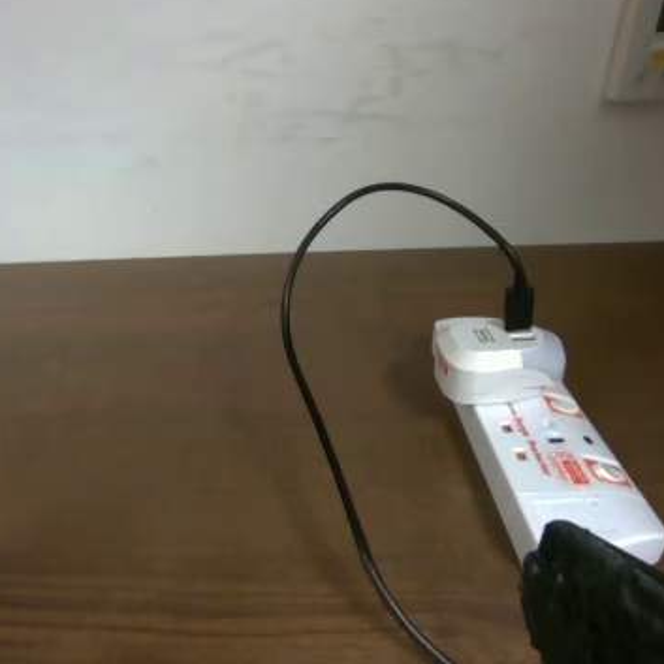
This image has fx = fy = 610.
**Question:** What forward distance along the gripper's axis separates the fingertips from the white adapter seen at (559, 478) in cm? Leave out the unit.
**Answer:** 17.0

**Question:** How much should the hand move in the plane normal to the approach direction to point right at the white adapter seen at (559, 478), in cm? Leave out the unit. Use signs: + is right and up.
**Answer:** (15.3, -12.2)

